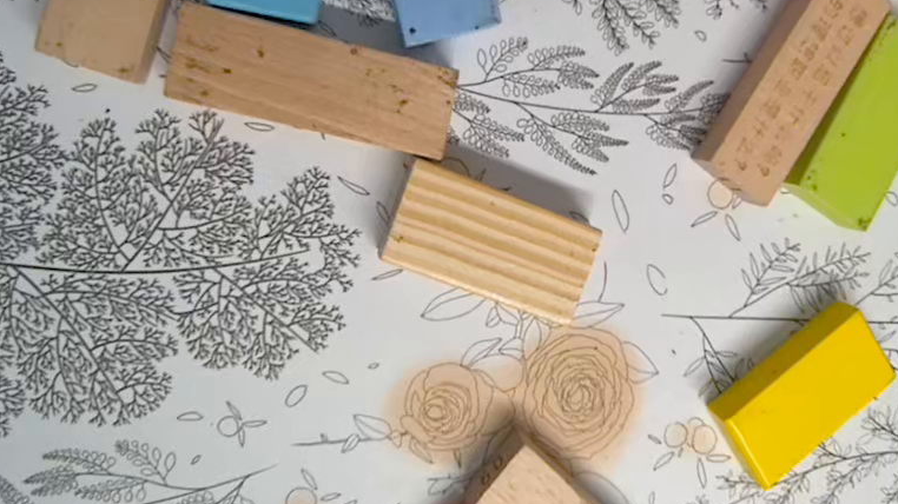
Operator: Could you check which is nearer to the camera, the long engraved tan block at <261, 70> or the green block at <850, 163>?
Robot: The long engraved tan block.
Operator: Measure the long engraved tan block at <261, 70> for me, longest side.
Robot: 2.9 inches.
Operator: Tell me the width of the long engraved tan block at <261, 70> in the real world.
Robot: 0.9 inches.
